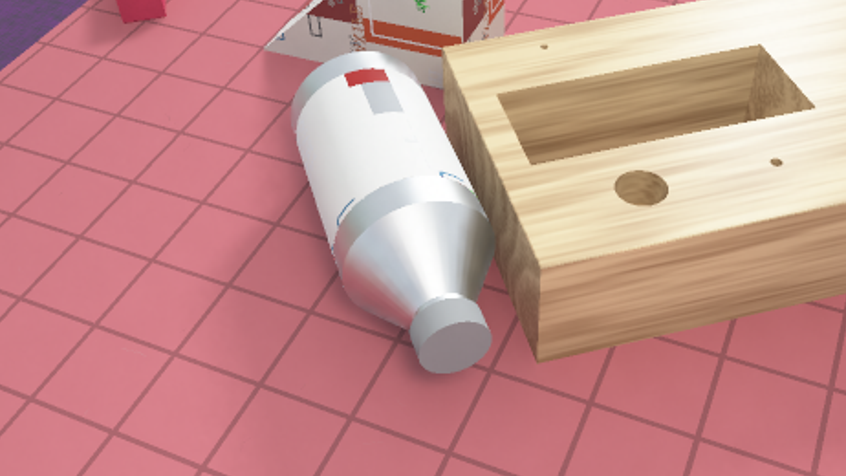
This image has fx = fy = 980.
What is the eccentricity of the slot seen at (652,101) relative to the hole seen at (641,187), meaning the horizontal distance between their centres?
about 6 centimetres
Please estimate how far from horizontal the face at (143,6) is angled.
about 90°
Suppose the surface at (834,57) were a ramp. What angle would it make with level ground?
about 0°
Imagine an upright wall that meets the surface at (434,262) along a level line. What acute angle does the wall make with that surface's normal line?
about 33°
